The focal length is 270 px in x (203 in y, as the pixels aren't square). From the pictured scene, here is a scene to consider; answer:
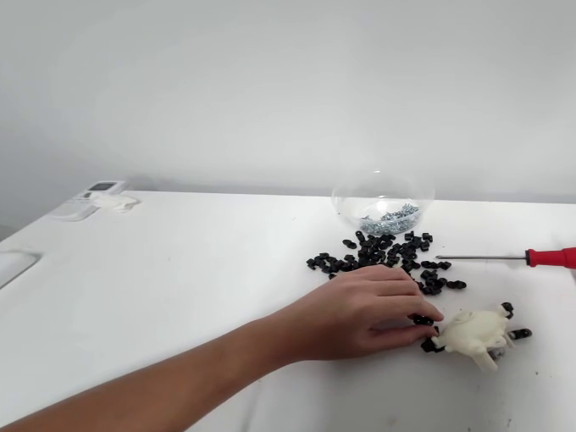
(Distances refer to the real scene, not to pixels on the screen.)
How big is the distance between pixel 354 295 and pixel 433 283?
11.8cm

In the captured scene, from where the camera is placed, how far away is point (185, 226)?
0.507 metres

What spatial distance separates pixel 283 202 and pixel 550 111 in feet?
1.433

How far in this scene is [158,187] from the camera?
720mm

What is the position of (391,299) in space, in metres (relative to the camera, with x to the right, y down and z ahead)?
(0.082, 0.092, 0.205)

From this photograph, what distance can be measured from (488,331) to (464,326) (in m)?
0.021

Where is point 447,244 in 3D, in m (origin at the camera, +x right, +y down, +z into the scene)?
(0.199, 0.050, 0.300)

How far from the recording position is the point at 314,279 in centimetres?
33.9

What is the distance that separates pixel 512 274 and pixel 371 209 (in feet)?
0.745

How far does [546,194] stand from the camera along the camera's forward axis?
0.307 meters

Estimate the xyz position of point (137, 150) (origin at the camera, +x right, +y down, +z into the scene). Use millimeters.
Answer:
(-284, -180, 720)

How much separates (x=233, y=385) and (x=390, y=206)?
31.0 centimetres

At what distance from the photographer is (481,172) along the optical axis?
1.112ft

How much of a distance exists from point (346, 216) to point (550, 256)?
0.271 m

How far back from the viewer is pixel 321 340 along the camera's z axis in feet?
0.720

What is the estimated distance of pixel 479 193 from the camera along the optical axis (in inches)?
13.78

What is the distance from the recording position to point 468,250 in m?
0.281

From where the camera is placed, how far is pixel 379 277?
0.766 feet
